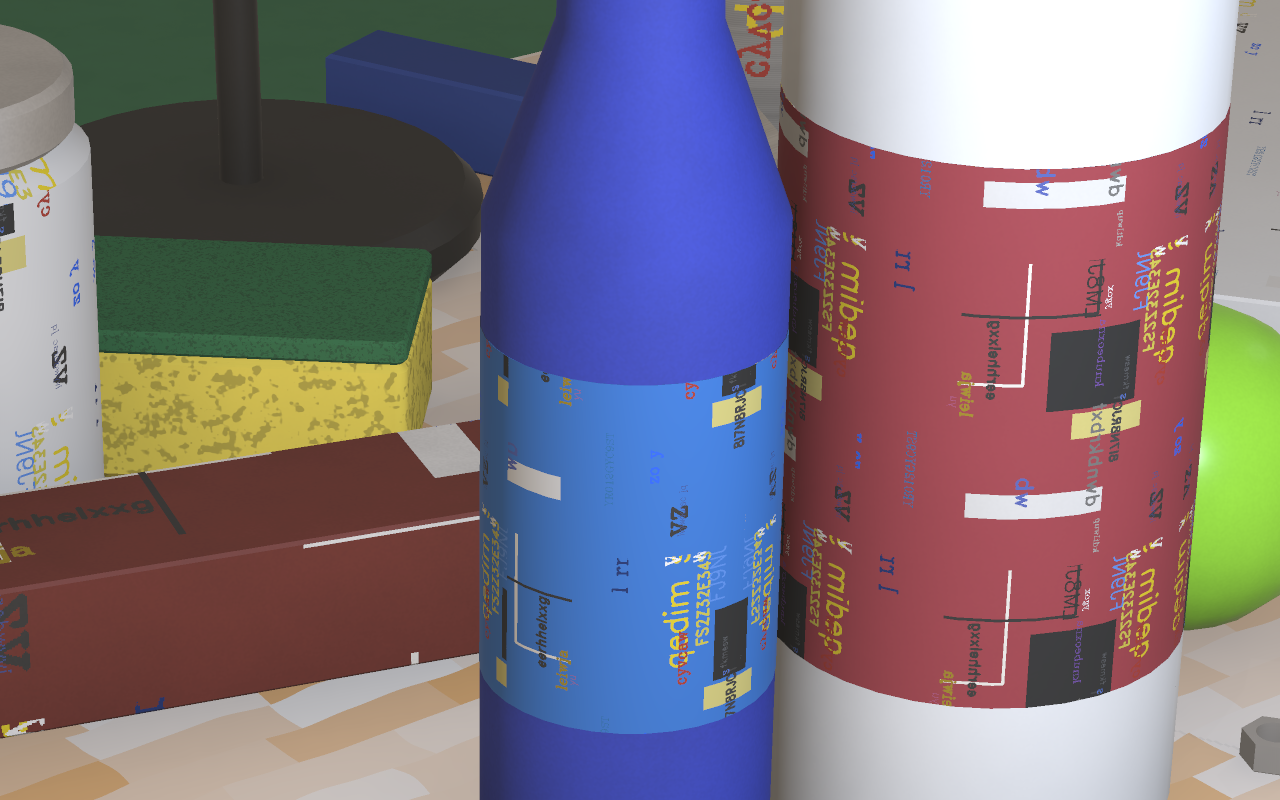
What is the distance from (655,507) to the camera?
2.450 feet

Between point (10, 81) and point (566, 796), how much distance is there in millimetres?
213

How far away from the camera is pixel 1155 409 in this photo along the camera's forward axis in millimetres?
765

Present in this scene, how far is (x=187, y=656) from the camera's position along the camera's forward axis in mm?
849

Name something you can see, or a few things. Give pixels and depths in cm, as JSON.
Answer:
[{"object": "sponge", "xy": [256, 347], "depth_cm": 93.8}]

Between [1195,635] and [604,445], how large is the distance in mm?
207

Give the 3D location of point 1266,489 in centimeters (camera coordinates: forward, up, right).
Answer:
(85.6, -2.0, 13.7)

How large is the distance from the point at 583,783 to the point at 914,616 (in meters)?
0.07

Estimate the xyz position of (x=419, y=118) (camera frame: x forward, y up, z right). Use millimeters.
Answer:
(1146, 82, -64)

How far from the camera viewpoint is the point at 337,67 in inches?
45.47

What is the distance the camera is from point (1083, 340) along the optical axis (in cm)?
74.8

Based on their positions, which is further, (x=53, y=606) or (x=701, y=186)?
(x=53, y=606)

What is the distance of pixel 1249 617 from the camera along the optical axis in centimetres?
90.2

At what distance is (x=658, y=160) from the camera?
725mm

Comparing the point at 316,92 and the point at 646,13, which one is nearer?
the point at 646,13

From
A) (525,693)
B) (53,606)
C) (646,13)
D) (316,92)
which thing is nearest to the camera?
(646,13)

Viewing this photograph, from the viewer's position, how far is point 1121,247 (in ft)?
2.44

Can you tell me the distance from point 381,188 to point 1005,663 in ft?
1.18
